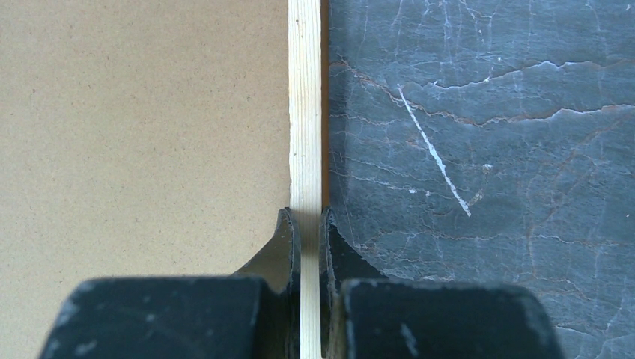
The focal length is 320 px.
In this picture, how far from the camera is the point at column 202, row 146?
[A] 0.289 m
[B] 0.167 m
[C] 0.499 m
B
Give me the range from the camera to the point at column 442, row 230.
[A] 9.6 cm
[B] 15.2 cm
B
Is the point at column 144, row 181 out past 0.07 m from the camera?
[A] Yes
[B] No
A
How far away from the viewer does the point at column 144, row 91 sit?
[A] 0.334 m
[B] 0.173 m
B
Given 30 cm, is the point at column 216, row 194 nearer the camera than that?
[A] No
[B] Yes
B
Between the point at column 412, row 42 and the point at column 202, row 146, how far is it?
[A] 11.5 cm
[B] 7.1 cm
A
